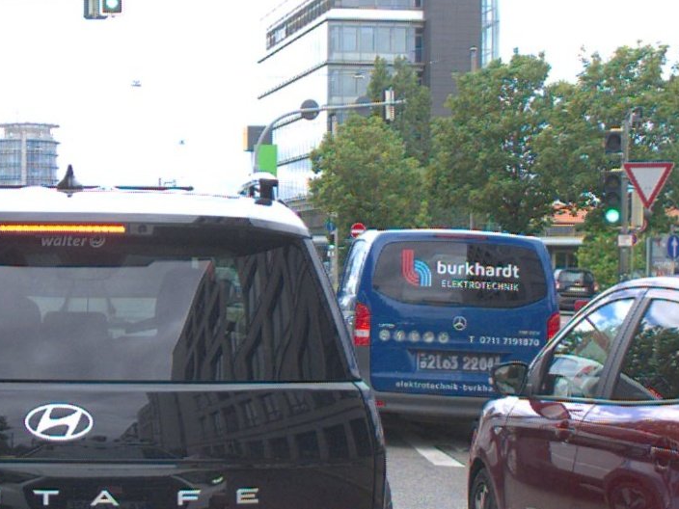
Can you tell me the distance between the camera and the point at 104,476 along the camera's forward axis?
367 cm

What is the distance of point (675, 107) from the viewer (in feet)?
190

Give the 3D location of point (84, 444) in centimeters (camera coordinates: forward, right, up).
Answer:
(361, -60, -43)

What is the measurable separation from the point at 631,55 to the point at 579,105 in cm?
286

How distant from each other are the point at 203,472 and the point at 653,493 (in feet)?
7.40

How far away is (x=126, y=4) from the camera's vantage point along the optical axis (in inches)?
1037

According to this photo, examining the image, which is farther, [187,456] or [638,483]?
[638,483]

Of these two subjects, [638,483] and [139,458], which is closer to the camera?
[139,458]

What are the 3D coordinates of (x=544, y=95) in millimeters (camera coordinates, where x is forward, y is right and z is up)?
(66210, 8370, 6246)

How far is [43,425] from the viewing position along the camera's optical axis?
3.61 m

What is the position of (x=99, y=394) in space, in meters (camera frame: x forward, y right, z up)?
(3.80, -0.59, -0.33)

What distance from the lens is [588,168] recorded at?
59.8m

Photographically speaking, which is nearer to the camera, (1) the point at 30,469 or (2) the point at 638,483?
(1) the point at 30,469

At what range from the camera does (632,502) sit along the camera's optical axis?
5774 millimetres

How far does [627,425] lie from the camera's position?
19.1ft

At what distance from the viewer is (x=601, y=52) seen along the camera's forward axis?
60.1 m

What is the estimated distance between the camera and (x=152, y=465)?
12.2ft

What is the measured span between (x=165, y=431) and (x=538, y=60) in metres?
63.4

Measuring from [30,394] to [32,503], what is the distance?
249 mm

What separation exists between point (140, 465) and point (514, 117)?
2435 inches

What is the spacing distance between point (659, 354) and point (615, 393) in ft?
2.01
